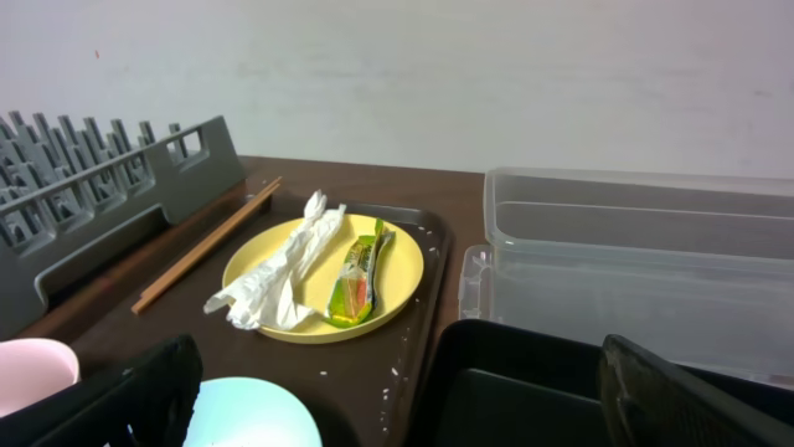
to point at the black tray at [362, 420] how must the gripper move in left right and up down
Reply in plain English.
Move 21 mm to the left and 156 mm down to align with the black tray at [362, 420].
Would the hand remain short of the black tray at [362, 420] following a 50 mm forward move along its axis?
yes
you're the gripper. is the napkin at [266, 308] less than 200 mm from your fingertips?
no
Which side would I find the light blue bowl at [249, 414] on relative to my fingers, left or right? Reply in plain English.
Looks like left.
Compute the distance along the gripper's forward axis from the finger tips to the yellow plate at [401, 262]. Reply in plain English.
271 mm more.
How far does the yellow plate sit to either side of the jaws? Reply in plain English.
For the yellow plate: 6 mm to the right.
How far to go forward till I'm level with the light blue bowl? Reply in plain English.
It's 95 mm.
